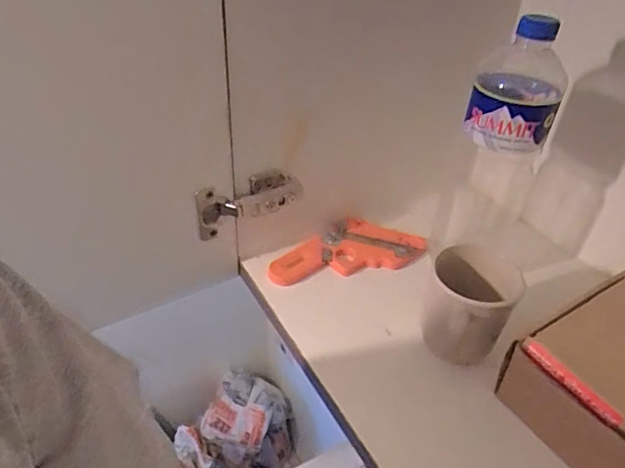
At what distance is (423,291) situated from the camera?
0.53 m

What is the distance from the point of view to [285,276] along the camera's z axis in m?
0.54

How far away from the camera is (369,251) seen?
0.58 meters

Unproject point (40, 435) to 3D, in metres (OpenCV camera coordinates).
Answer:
(-0.126, 0.094, 0.225)

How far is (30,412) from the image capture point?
0.22m

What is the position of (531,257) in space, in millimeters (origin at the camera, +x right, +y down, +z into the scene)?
(274, 30, 641)

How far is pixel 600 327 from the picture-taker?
408 millimetres

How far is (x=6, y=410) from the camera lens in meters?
0.20

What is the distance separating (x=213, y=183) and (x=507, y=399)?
327 mm

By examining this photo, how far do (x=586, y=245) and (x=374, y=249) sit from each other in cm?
24.9

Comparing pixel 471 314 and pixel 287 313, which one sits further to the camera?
pixel 287 313

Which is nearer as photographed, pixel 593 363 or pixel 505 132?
pixel 593 363

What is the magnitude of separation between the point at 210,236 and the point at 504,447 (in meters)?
0.33

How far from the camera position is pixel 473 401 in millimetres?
439

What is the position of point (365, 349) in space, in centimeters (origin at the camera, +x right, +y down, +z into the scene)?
(5.1, 11.2, 48.7)

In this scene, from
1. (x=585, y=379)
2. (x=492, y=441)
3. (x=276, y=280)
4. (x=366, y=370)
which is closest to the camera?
(x=585, y=379)

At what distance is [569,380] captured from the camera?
378 millimetres

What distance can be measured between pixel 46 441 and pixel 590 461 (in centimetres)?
37.8

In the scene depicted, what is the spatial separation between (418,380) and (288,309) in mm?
143

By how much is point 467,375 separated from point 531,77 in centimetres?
28.7

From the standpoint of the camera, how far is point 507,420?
42.6 cm

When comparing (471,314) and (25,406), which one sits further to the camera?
(471,314)

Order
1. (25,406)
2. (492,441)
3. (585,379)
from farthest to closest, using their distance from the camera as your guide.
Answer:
(492,441), (585,379), (25,406)
